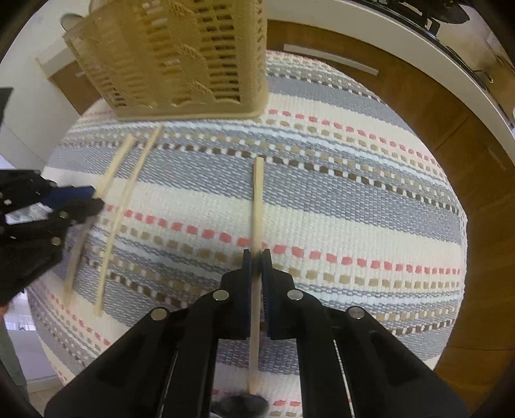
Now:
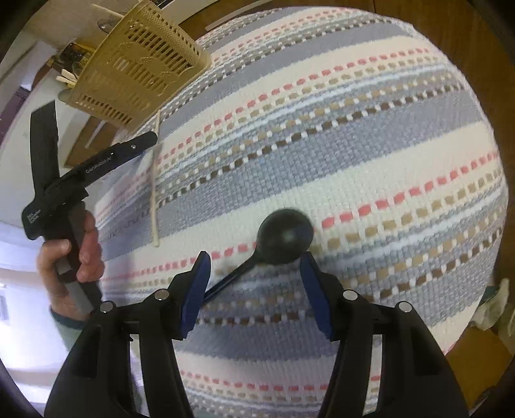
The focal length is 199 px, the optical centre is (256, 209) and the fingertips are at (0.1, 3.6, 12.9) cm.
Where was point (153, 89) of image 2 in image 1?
[171, 92]
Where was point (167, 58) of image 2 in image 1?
[220, 70]
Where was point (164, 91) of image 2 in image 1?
[183, 105]
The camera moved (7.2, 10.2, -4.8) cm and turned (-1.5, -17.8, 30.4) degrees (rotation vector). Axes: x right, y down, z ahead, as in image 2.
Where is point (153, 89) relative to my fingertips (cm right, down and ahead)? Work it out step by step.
Same point in image 1: (171, 92)
Lens distortion: too large to triangulate
Depth ≈ 21.5 cm
Right of the camera ≈ -14.5 cm
Down from the camera ≈ -16.9 cm
From the fingertips = (right, down, depth) − fingertips = (-14.5, -16.9, 21.5) − (0.1, 3.6, 12.9) = (-14.6, -20.5, 8.6) cm
Between the fingers? no
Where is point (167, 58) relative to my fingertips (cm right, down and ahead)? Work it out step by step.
Same point in image 1: (220, 70)
Lens distortion: too large to triangulate
Depth ≈ 17.8 cm
Right of the camera ≈ -11.3 cm
Down from the camera ≈ -19.3 cm
From the fingertips = (right, down, depth) − fingertips = (-11.3, -19.3, 17.8) − (0.1, 3.6, 12.9) = (-11.4, -22.9, 4.9) cm
Between the fingers? no
